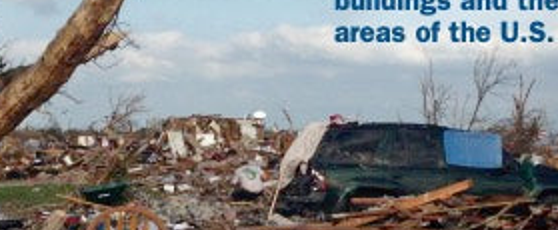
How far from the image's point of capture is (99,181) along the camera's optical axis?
2863 cm

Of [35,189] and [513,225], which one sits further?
[35,189]

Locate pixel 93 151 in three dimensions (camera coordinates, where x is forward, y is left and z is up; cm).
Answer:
(3534, 604, -117)

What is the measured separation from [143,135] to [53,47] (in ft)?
109

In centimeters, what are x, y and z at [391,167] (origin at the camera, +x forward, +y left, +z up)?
(1437, -147, -69)

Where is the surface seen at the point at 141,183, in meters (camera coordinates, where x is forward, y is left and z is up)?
(27.00, 3.42, -1.69)

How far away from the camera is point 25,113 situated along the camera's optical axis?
6.48 meters

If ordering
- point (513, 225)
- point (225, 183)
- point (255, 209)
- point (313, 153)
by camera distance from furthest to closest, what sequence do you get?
point (225, 183) → point (255, 209) → point (313, 153) → point (513, 225)

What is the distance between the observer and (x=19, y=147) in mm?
40604

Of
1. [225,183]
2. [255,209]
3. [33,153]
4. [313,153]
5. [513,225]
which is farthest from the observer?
[33,153]

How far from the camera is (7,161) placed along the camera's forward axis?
1408 inches

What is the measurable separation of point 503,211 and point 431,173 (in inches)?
75.0

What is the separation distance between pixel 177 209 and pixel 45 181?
15.0m

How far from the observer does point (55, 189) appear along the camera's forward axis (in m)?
27.9

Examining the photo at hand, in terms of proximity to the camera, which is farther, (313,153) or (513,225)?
(313,153)

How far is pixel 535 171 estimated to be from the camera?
15092 millimetres

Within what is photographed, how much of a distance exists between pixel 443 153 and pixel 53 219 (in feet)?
19.7

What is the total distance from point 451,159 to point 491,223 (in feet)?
6.91

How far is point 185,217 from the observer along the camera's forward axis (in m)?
17.5

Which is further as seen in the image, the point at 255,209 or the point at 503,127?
the point at 503,127

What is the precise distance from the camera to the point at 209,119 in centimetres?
4029

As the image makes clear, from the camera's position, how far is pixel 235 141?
3832 centimetres

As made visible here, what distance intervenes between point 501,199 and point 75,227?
23.1 ft
